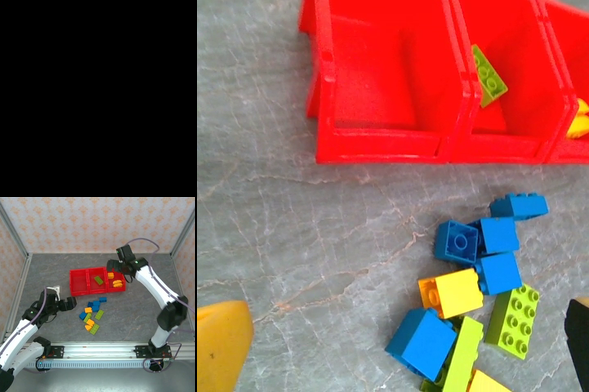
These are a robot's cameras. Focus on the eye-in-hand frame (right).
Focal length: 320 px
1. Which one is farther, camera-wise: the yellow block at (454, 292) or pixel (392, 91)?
pixel (392, 91)
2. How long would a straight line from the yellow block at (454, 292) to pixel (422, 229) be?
about 66mm
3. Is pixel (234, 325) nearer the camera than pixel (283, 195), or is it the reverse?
pixel (234, 325)
